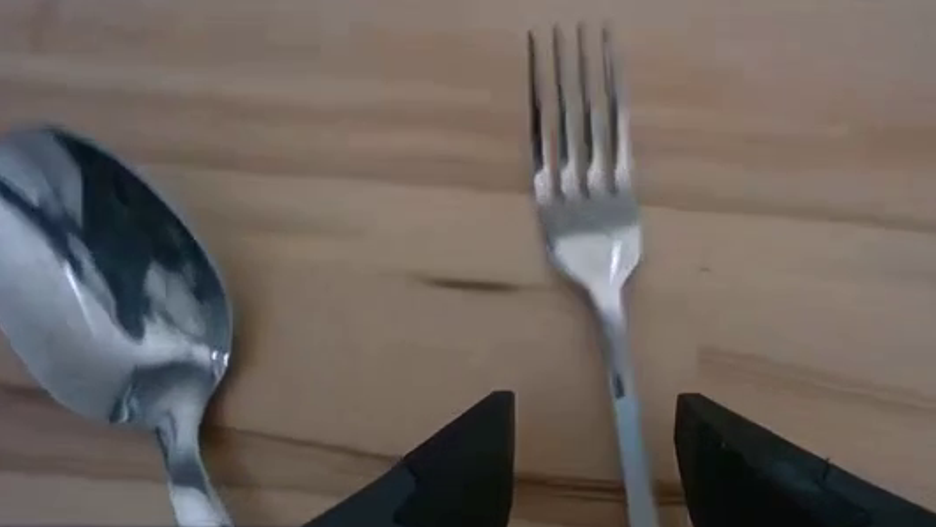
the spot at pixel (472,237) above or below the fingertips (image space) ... above
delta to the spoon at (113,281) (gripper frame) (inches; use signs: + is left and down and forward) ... [3.7, -1.0, 0.4]
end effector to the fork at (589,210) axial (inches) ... 1.3
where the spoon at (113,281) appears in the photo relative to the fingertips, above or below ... above
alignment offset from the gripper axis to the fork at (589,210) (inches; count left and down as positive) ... [0.1, -1.4]
